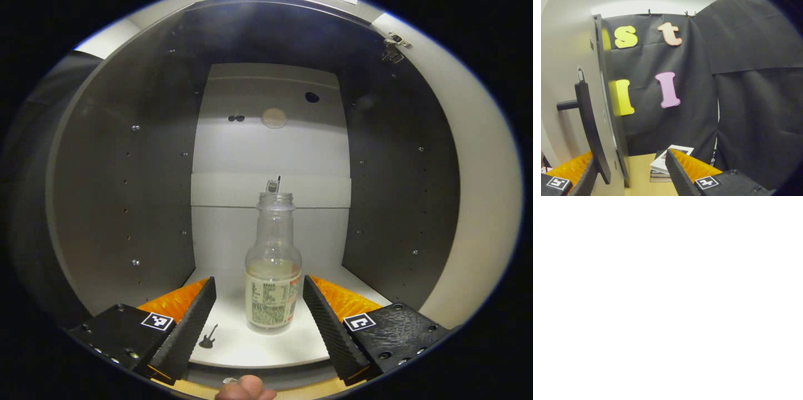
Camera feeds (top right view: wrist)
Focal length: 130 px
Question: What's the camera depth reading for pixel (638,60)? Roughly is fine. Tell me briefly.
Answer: The camera is 36 inches from pixel (638,60).

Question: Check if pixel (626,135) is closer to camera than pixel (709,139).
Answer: yes

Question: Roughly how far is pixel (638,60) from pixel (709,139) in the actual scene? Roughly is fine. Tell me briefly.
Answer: Straight line: 42 inches.

